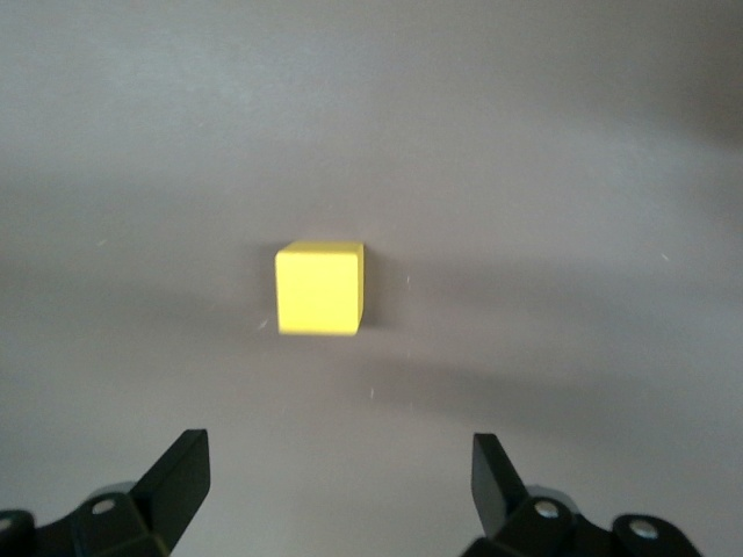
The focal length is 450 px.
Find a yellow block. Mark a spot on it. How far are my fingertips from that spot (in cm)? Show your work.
Where the fingertips would meet: at (344, 443), depth ~ 16.4 cm
Yellow block: at (318, 273), depth ~ 26.5 cm
Forward = object depth - fingertip depth = 26.5 - 16.4 = 10.1 cm
Right of the fingertips ~ -2.2 cm
Down from the fingertips ~ -6.4 cm
Distance = sqrt(forward**2 + right**2 + down**2) = sqrt(10.1**2 + (-2.2)**2 + (-6.4)**2) = 12.2 cm
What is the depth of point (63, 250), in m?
0.324
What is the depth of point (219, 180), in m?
0.306
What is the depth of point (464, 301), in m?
0.315
